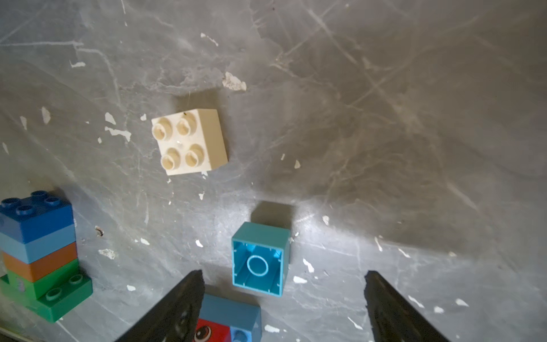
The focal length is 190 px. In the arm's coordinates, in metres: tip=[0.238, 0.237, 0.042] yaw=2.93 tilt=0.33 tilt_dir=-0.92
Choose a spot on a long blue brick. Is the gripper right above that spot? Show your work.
Long blue brick: pixel (63, 234)
Where the gripper would land: (289, 255)
Offset right in the image ≈ -0.210 m
Offset up in the image ≈ -0.024 m (measured in the arm's xy plane; from this camera angle, the point appears above the landing spot)
Image right, in the arm's axes = (cos(yaw), sin(yaw)) = (cos(2.93), sin(2.93)) = (-0.978, 0.210)
Image up, in the arm's axes = (-sin(yaw), cos(yaw)) = (-0.210, -0.978)
Move = offset right × image right + offset up × image up = -0.210 × (-0.978, 0.210) + (-0.024) × (-0.210, -0.978) = (0.210, -0.021) m
New position = tip + move = (0.238, 0.237) + (0.210, -0.021) = (0.448, 0.216) m
Distance to move = √(0.210² + (-0.021)²) = 0.211 m
Lined up (within 0.02 m)? 0.211 ≥ 0.02, so no
